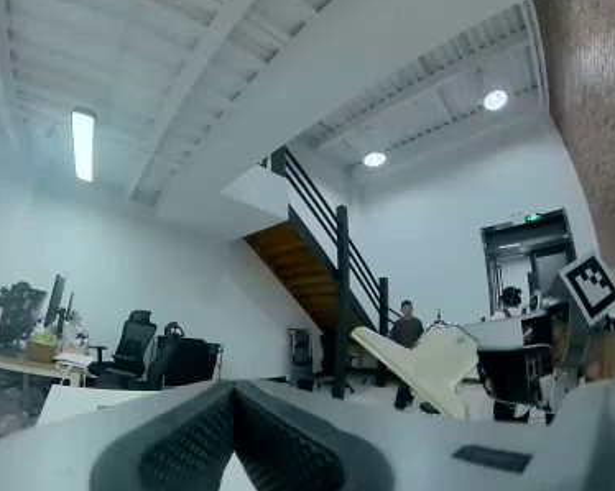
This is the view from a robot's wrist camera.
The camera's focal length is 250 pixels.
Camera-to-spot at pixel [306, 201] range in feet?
14.5
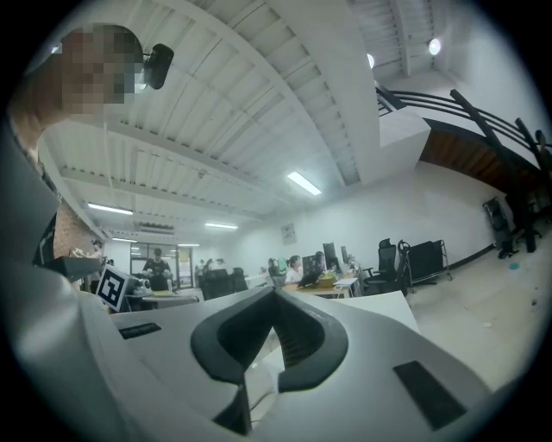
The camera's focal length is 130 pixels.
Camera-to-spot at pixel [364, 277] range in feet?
9.2
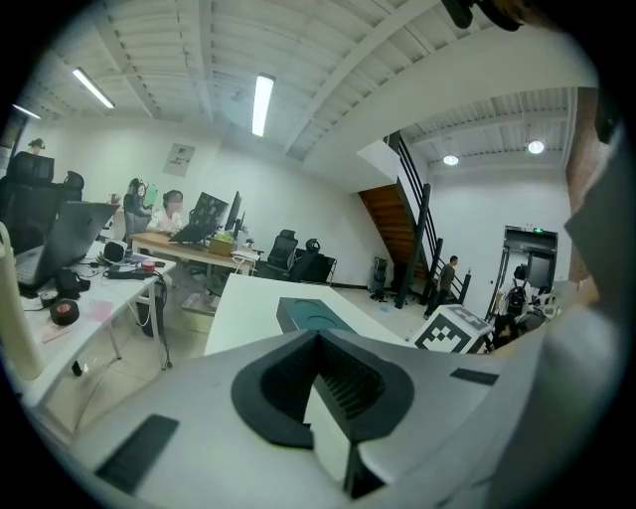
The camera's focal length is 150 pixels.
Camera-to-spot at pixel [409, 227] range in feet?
12.7
